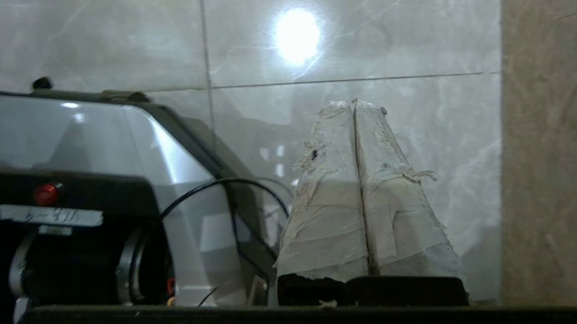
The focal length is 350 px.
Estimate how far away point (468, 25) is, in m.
0.642
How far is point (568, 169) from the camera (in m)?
0.518
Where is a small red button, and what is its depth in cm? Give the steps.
Position in the image: (47, 193)
Edges: (33, 194), (60, 194)
Span in pixels = 60 - 33 = 27 px
Real span: about 3.3 cm
Depth = focal length * real span / span in pixels = 350 * 3.3 / 27 = 42.8 cm
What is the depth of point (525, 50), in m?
0.587
